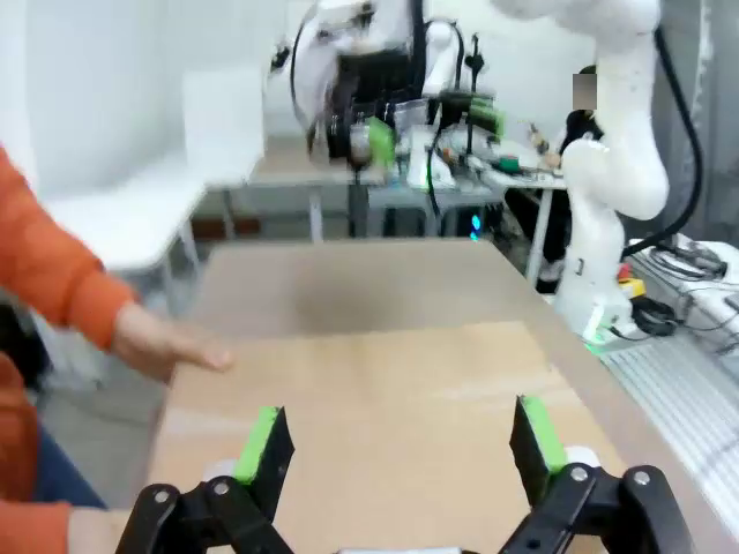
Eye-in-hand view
Q: How much distance separates the camera from the spot at pixel (88, 57), in feet?
A: Approx. 4.7 ft
Q: Which object lies further away from the lens, the spot at pixel (723, 185) or the spot at pixel (519, 312)?
A: The spot at pixel (723, 185)
Q: What's the z-distance of the spot at pixel (331, 203) from the camera, in feet?
A: Approx. 9.9 ft
Q: Find the depth of the spot at pixel (454, 419). (in feet)
A: Approx. 1.0 ft
Q: As seen in the photo, which lies farther from the camera: the spot at pixel (237, 203) or the spot at pixel (127, 466)?
A: The spot at pixel (237, 203)
